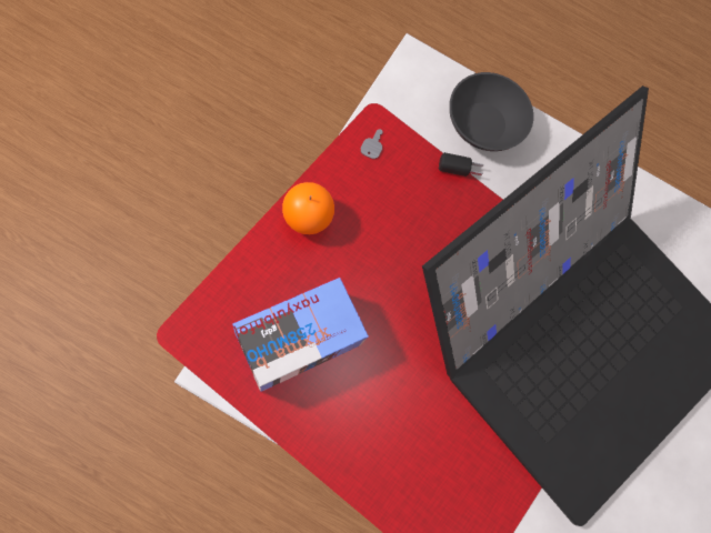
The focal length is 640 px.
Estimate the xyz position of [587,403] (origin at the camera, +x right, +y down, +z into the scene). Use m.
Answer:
(0.282, 0.167, 0.780)

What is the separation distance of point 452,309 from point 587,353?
0.227 meters

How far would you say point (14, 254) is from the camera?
158.0 cm

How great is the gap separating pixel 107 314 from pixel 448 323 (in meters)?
1.128

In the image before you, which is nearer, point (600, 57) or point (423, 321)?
point (423, 321)

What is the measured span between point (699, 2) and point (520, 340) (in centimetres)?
186.2

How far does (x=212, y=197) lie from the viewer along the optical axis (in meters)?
1.689

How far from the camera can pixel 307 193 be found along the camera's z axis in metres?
0.760

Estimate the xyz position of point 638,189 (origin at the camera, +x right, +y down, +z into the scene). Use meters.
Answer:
(0.393, -0.107, 0.890)

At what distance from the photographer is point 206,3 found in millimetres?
1851

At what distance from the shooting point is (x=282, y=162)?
1743 millimetres

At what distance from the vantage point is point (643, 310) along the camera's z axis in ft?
2.704

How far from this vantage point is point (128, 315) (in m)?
1.574

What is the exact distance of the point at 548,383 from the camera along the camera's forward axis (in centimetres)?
78.0

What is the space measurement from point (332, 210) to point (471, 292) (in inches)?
7.86

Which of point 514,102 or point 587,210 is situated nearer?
point 587,210

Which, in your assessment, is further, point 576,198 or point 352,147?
point 352,147

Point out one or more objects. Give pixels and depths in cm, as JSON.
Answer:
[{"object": "plug", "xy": [458, 164], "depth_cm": 83.9}, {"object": "bowl", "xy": [490, 111], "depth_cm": 88.9}, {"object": "box", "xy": [300, 333], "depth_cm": 70.8}, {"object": "key", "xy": [372, 146], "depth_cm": 85.0}]
